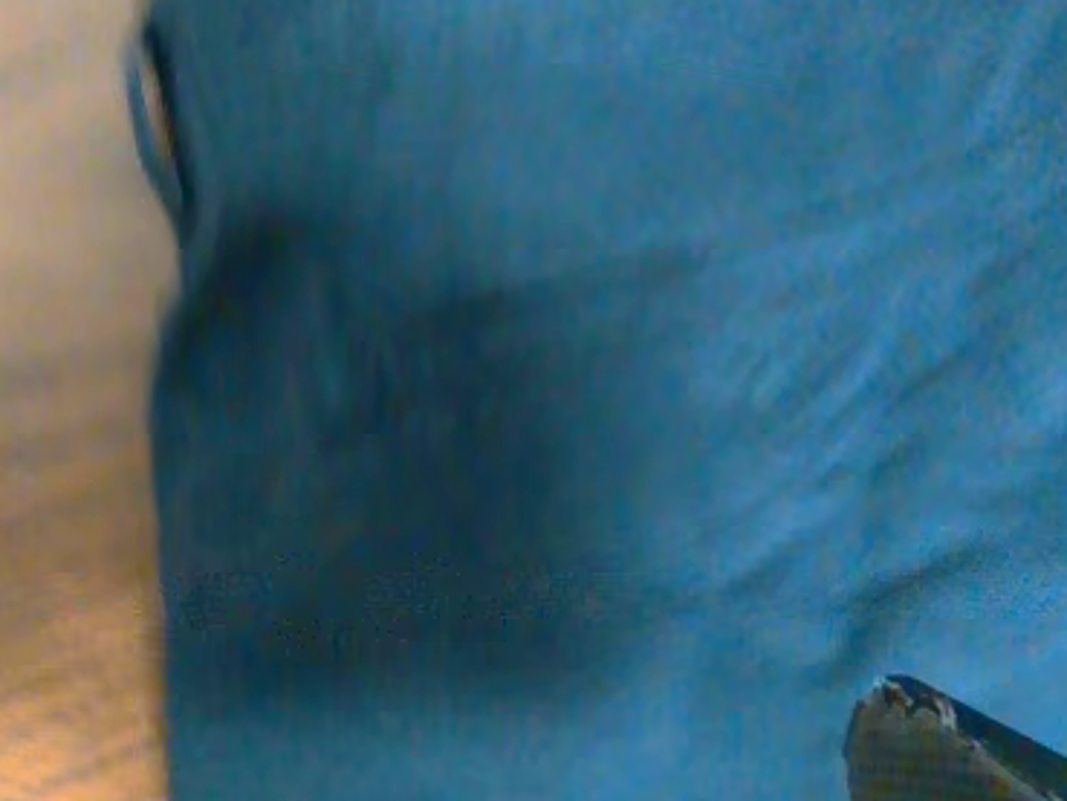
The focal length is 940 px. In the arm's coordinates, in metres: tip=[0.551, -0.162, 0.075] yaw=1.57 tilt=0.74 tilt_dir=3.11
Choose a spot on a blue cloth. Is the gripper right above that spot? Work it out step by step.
Blue cloth: pixel (747, 354)
Where the gripper would land: (401, 704)
Error right in the picture ≈ 0.069 m
Error up in the picture ≈ 0.068 m
Picture right, in the arm's axes = (cos(yaw), sin(yaw)) = (cos(1.57), sin(1.57)) = (0.001, 1.000)
Picture up, in the arm's axes = (-sin(yaw), cos(yaw)) = (-1.000, 0.001)
Move = error right * picture right + error up * picture up = 0.069 * (0.001, 1.000) + 0.068 * (-1.000, 0.001) = (-0.068, 0.069) m
Goal = tip + move = (0.551, -0.162) + (-0.068, 0.069) = (0.483, -0.093) m
Distance to move = sqrt((-0.068)^2 + 0.069^2) = 0.097 m
Lined up (within 0.02 m)? 0.097 >= 0.02, so no
